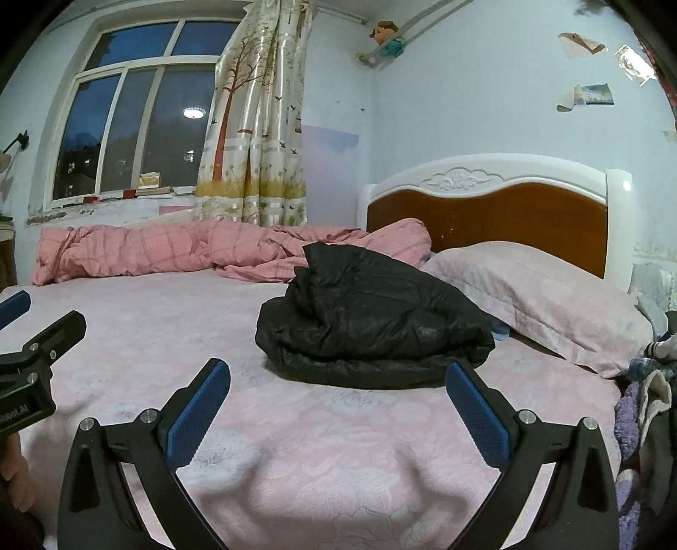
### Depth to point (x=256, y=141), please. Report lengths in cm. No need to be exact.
Approx. 111 centimetres.

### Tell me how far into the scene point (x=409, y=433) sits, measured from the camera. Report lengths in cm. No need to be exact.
Approx. 21 centimetres.

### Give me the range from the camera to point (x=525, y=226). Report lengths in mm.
Approx. 721 millimetres.

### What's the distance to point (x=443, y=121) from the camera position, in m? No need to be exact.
Approx. 1.04 metres.

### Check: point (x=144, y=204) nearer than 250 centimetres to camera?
Yes.

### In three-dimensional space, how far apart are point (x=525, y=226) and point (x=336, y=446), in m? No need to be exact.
Approx. 0.91 metres.

